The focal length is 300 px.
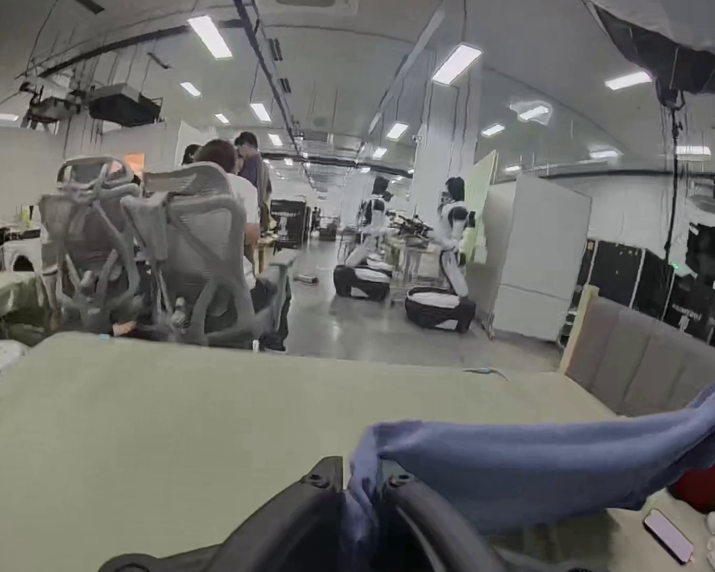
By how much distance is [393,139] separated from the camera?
6.675 metres

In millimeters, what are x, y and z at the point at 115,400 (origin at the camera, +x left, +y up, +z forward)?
(544, -231, 494)

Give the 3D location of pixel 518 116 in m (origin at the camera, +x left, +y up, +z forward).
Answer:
(-3.556, 3.984, 5.604)

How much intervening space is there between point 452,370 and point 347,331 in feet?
5.431

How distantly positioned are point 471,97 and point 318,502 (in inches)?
263.07

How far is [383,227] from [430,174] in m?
2.469

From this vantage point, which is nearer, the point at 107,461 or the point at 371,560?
the point at 371,560

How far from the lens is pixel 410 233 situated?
317.5 cm

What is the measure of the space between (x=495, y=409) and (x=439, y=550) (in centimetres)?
79.8

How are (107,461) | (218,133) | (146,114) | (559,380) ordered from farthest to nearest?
(218,133), (146,114), (559,380), (107,461)

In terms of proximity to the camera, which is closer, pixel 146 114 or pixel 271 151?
pixel 146 114

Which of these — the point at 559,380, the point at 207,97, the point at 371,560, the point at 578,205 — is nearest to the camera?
the point at 371,560

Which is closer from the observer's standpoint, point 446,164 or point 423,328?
point 423,328

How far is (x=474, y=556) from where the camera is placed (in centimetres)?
4.5

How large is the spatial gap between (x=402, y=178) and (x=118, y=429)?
7097 millimetres

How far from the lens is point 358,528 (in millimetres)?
75

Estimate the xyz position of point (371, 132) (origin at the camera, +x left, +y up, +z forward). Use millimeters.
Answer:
(-350, 3885, 7040)

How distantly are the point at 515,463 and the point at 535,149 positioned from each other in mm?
8220

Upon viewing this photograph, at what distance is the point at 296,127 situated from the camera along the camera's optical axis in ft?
23.341

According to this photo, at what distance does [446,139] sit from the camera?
5.247m

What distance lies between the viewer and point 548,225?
2790 millimetres

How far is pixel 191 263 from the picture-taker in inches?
36.92

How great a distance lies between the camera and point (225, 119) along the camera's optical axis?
6.169 metres
